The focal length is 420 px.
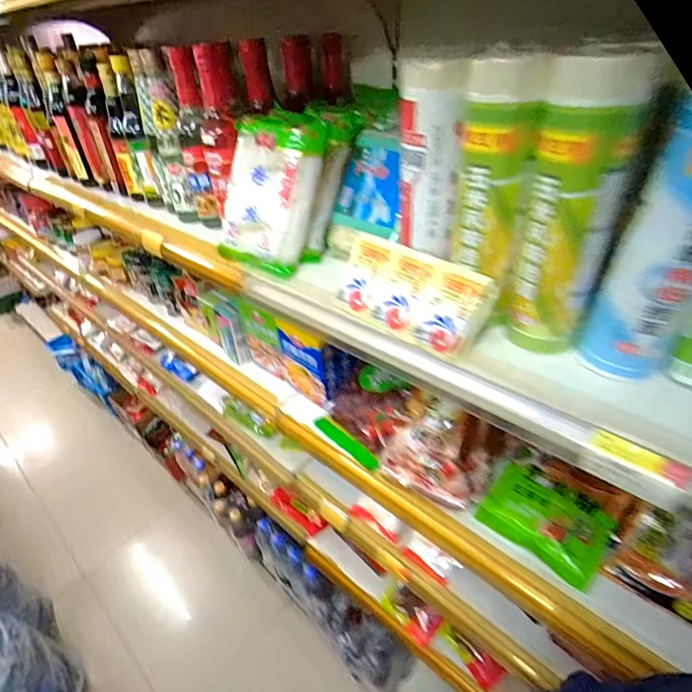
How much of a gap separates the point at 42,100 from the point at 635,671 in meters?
1.419

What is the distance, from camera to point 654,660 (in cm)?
42.1

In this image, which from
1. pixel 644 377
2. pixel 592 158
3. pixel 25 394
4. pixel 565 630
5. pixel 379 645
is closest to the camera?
pixel 592 158

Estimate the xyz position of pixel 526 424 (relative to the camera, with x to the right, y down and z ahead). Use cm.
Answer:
(15.8, 6.9, 37.2)

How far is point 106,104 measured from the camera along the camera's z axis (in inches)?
31.68

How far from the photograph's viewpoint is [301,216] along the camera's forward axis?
55.8 centimetres

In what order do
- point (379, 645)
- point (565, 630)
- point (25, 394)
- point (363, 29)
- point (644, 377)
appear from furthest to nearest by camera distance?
point (25, 394) > point (379, 645) > point (363, 29) > point (565, 630) > point (644, 377)

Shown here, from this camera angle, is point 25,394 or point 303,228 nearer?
point 303,228

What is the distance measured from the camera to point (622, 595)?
0.474m

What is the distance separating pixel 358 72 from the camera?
27.56 inches

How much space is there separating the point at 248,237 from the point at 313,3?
45.3cm

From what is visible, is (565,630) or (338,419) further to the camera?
(338,419)

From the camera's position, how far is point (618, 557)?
0.494 meters

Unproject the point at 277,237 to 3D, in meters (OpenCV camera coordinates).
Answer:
(-0.090, -0.142, 0.554)

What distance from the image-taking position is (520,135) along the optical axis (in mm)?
342

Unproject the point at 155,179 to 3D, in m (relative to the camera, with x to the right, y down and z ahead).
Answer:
(-0.353, -0.309, 0.785)

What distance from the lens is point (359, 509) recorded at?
2.585ft

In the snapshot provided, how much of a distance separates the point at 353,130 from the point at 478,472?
50.0 cm

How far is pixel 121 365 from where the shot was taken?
1608 mm

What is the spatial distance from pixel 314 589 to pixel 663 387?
0.950m

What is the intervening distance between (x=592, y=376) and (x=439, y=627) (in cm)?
69.0

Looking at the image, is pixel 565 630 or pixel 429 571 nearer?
pixel 565 630

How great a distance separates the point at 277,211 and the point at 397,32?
349 mm
